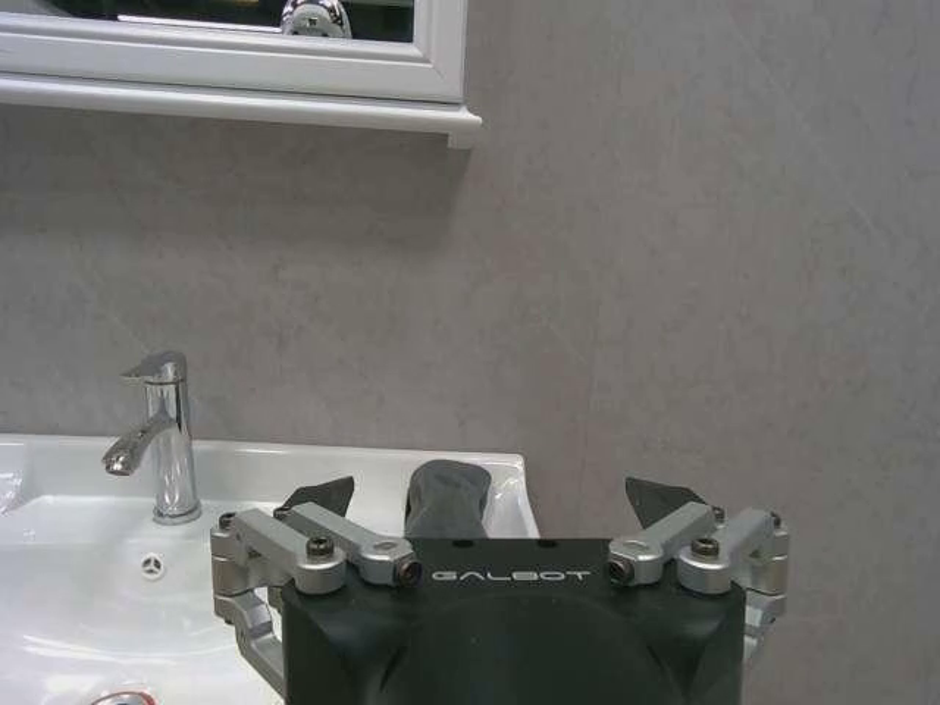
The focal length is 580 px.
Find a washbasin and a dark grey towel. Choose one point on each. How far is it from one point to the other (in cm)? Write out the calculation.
Washbasin: at (106, 588), depth ~ 59.3 cm
Dark grey towel: at (448, 491), depth ~ 62.4 cm
Gap in the image plane ~ 36.9 cm
Depth gap = 62.4 - 59.3 = 3.1 cm
Straight-line distance = sqrt(gap in the image plane**2 + depth gap**2) = sqrt(36.9**2 + 3.1**2) = 37.0 cm
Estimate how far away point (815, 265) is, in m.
0.694
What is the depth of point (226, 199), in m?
0.651
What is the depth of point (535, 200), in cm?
66.7
